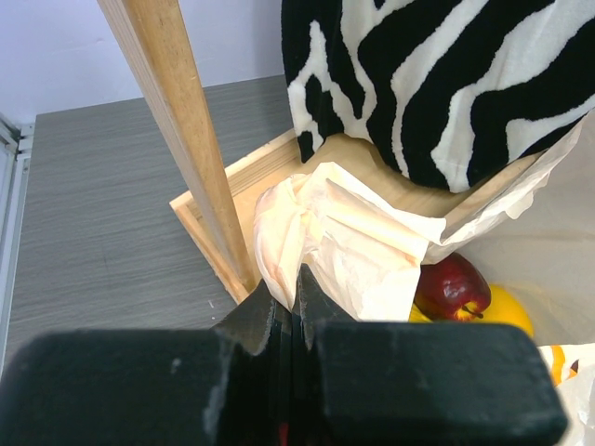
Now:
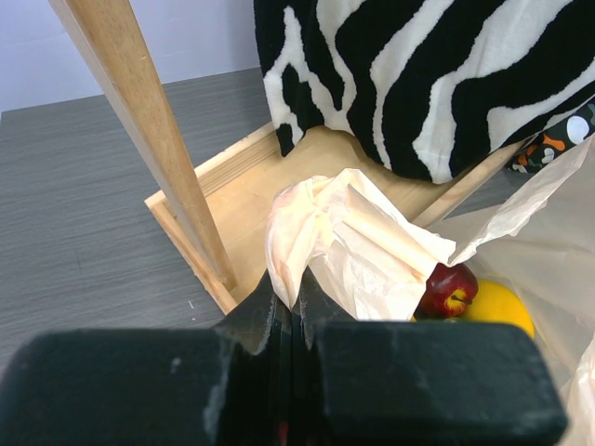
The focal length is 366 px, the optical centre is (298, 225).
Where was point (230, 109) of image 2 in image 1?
[252, 115]
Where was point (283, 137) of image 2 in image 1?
[303, 143]
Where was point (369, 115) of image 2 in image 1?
[388, 124]
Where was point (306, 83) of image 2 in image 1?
[328, 92]
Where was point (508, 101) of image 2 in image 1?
[527, 114]
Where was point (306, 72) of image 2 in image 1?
[328, 81]
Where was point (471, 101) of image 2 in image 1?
[490, 113]
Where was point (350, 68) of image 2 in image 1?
[371, 78]
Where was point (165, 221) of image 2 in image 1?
[189, 223]
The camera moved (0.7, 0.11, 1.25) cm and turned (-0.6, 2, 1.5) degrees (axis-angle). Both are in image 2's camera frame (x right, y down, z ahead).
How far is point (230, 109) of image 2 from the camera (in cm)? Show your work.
Match in image 1: (252, 115)
Lens distortion: small
Without the rotation = (252, 115) rotated by (0.6, -2, -1.5) degrees = (236, 112)
Shift in x = 236 - 230 = 6 px, too small to triangulate
Depth by eye ≈ 55.9 cm
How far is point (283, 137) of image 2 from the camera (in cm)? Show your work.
Match in image 1: (303, 143)
Lens distortion: small
Without the rotation = (303, 143) rotated by (0.6, -2, -1.5) degrees = (288, 139)
Shift in x = 288 - 283 = 5 px, too small to triangulate
Depth by eye ≈ 44.7 cm
